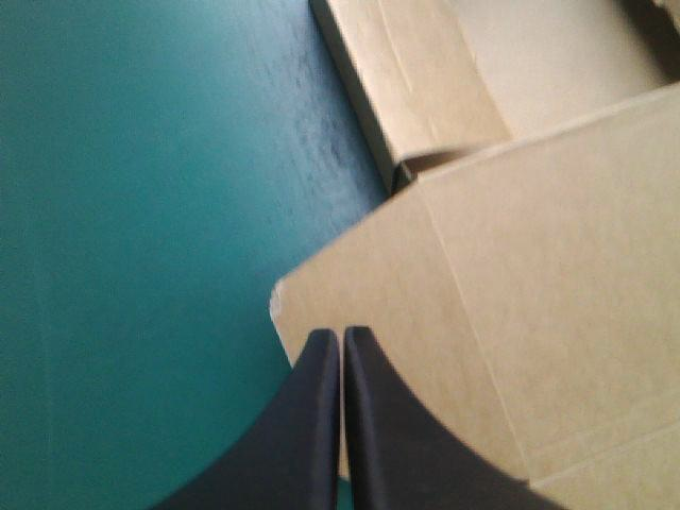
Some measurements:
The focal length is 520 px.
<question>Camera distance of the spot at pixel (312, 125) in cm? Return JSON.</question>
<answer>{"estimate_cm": 36.7}</answer>
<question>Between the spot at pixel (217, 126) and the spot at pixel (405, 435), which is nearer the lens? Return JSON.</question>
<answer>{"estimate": "spot at pixel (405, 435)"}</answer>
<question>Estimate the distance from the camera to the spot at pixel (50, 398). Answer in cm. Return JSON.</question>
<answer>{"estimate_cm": 34.4}</answer>
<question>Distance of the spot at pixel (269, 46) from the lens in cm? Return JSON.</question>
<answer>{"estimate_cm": 37.7}</answer>
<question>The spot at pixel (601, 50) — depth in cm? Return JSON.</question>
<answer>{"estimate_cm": 36.0}</answer>
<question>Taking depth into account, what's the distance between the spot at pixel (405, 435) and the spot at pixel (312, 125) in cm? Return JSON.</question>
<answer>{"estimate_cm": 31.1}</answer>
